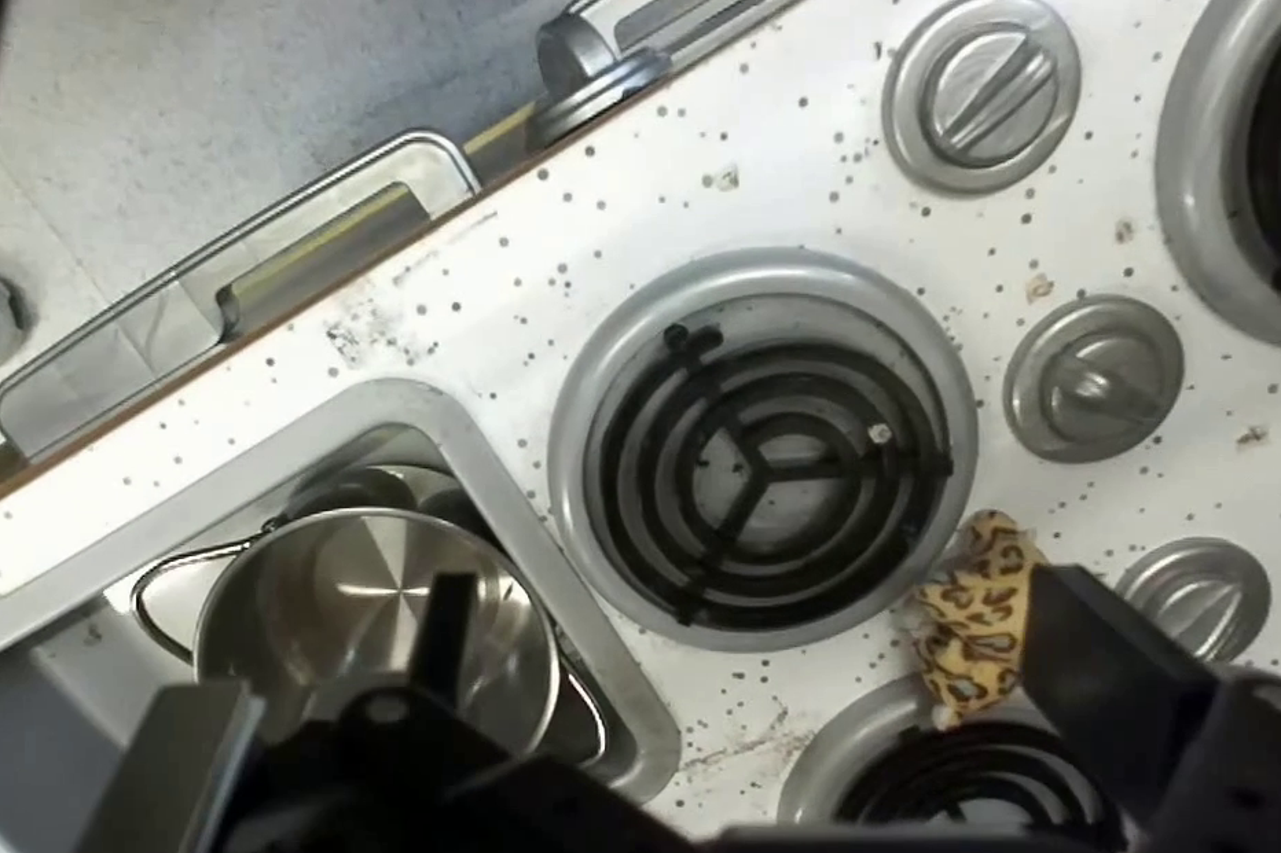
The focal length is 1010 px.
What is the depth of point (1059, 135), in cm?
29.4
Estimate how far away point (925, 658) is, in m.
0.339
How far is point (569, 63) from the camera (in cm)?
34.5
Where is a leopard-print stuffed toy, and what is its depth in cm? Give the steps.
Location: (973, 600)
Opposite edges: (947, 727), (994, 511)
Size in the image = sqrt((994 - 947)**2 + (727 - 511)**2) = 221 px
Real size ~ 7.3 cm
Depth = focal length * real size / size in the image = 1010 * 7.3 / 221 = 33.4 cm
